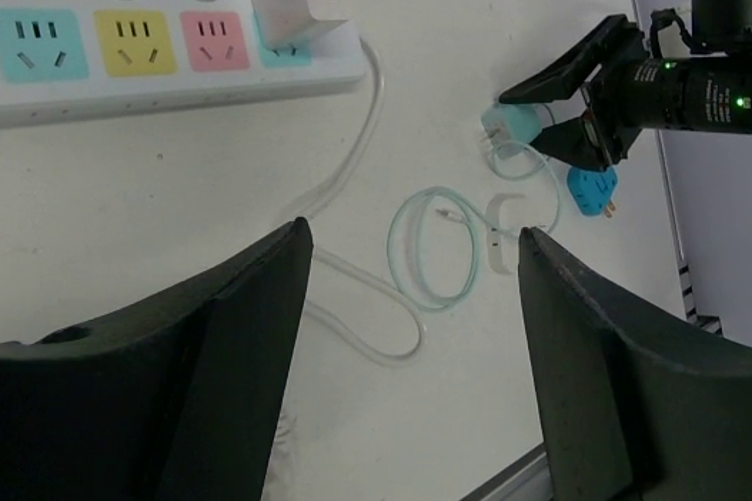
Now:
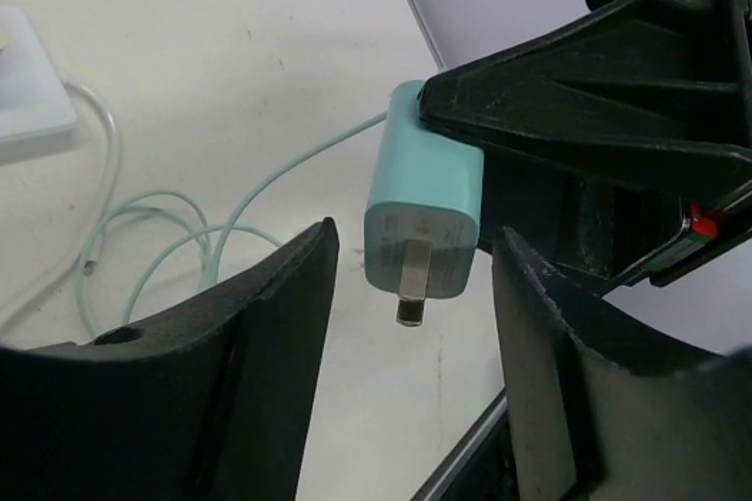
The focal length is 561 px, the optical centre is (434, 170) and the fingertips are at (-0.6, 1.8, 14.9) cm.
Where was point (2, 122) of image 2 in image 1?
[320, 67]
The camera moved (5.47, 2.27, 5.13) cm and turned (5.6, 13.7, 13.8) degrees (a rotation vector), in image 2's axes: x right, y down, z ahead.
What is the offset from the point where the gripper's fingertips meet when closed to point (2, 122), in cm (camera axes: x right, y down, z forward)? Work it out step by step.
Same point in image 1: (320, 67)
Lens distortion: small
Corrected for the turn = (320, 67) rotated by (-5.6, -13.7, -13.8) degrees = (157, 165)
Disparity in x = 157 - 2 = 155 px
Pixels from centre = 157 - 434 = -277 px
Depth = (focal length * move right - pixels from centre * move ahead) / disparity = (561 * 5.47 - (-277) * 5.13) / 155 = (3068.67 - (-1421.01)) / 155 = 4489.68 / 155 = 29.0 cm
Right of the camera ≈ -22.7 cm
Down from the camera ≈ -2.6 cm
From the fingertips = (right, down, depth) - fingertips = (-22.7, -2.6, 29.0) - (-0.6, 1.8, 14.9) = (-22.1, -4.4, 14.1) cm
Would closing now pinch that exact spot? no
